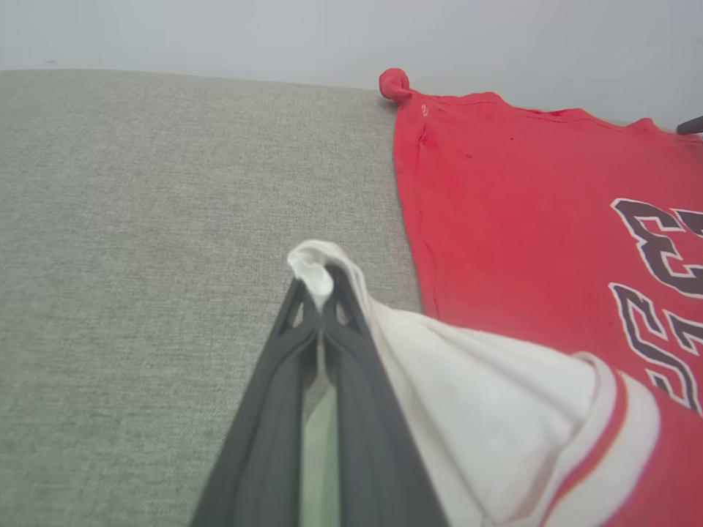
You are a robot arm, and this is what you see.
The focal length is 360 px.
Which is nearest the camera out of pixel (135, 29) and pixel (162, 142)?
Pixel (162, 142)

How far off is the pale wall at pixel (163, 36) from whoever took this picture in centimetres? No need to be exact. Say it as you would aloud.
Forty-five centimetres

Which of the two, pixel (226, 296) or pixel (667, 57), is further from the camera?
Pixel (667, 57)

